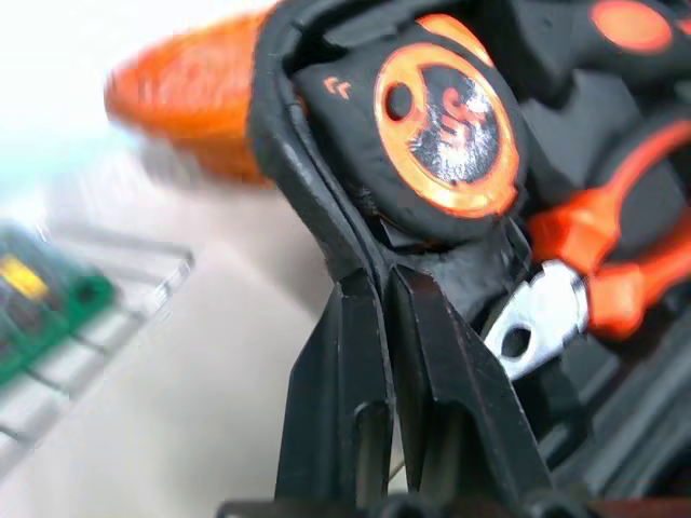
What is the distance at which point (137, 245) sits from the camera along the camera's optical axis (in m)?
0.28

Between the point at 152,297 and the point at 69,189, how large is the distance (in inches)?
7.26

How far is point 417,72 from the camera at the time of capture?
103mm

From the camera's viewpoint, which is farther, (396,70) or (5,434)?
(5,434)

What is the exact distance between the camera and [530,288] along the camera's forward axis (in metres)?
0.11

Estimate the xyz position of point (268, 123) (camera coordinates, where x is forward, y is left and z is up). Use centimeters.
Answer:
(9.0, 1.7, 2.9)

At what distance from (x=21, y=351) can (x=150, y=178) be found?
6.60 inches

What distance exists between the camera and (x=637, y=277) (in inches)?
4.96

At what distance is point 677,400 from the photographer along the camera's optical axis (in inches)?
5.23

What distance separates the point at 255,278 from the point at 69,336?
0.10m

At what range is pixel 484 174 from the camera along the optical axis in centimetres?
11.0

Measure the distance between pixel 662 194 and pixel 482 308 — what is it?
8.7 cm

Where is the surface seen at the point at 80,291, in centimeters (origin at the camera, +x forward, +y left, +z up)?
(23.6, 15.0, -1.8)

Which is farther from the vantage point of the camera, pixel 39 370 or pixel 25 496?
pixel 39 370

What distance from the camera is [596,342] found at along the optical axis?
0.432 feet

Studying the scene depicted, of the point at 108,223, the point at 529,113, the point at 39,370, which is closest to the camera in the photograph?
the point at 529,113

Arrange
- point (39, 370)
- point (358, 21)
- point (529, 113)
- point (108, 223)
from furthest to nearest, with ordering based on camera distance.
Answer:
1. point (108, 223)
2. point (39, 370)
3. point (529, 113)
4. point (358, 21)

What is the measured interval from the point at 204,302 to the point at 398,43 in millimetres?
172

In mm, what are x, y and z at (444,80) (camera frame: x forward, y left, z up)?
(107, -25, 46)

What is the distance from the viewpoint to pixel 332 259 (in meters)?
0.10

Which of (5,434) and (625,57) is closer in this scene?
(625,57)

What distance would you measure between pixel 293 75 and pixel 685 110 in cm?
12.7

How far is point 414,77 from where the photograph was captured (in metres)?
0.10
